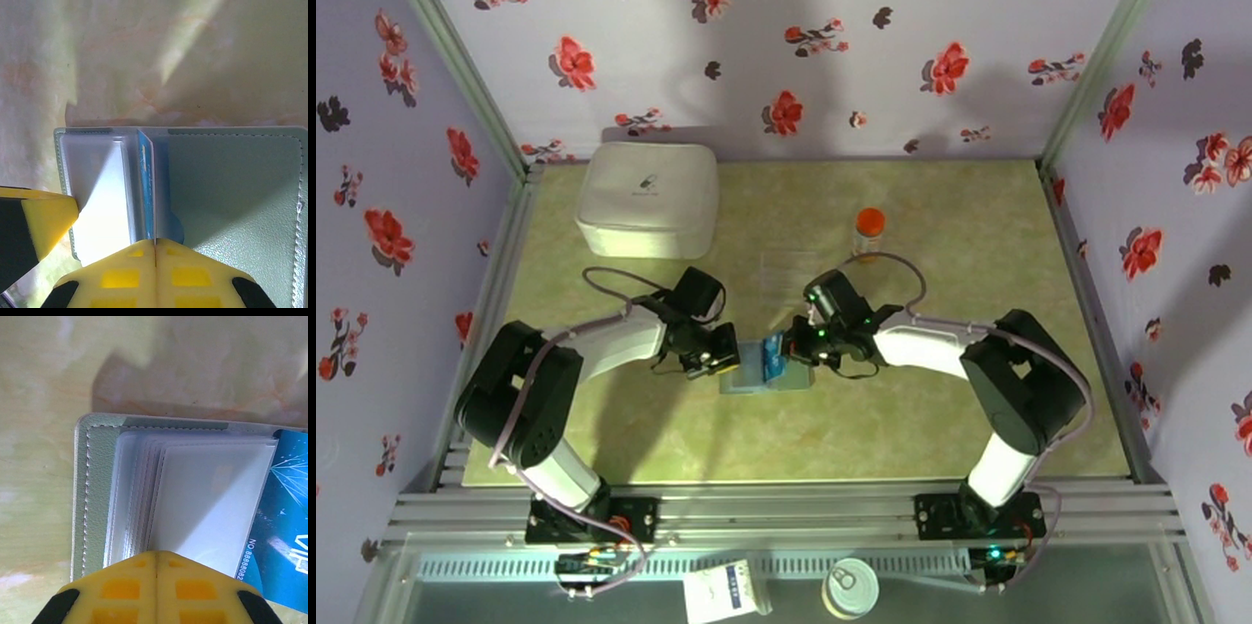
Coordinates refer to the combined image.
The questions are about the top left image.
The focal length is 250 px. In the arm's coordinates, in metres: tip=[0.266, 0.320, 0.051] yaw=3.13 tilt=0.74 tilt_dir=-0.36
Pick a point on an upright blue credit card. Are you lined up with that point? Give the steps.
Upright blue credit card: pixel (146, 185)
Going straight down, the gripper lands at: (197, 222)
Offset right in the picture: about -0.027 m
Offset up in the picture: about 0.013 m
Picture right, in the arm's axes = (cos(yaw), sin(yaw)) = (cos(3.13), sin(3.13)) = (-1.000, 0.012)
Picture up, in the arm's axes = (-sin(yaw), cos(yaw)) = (-0.012, -1.000)
Move = offset right * picture right + offset up * picture up = -0.027 * (-1.000, 0.012) + 0.013 * (-0.012, -1.000) = (0.027, -0.013) m
New position = tip + move = (0.266, 0.320) + (0.027, -0.013) = (0.293, 0.307) m
Distance to move = sqrt(0.027^2 + (-0.013)^2) = 0.030 m
Lined up (within 0.02 m)? 0.030 >= 0.02, so no
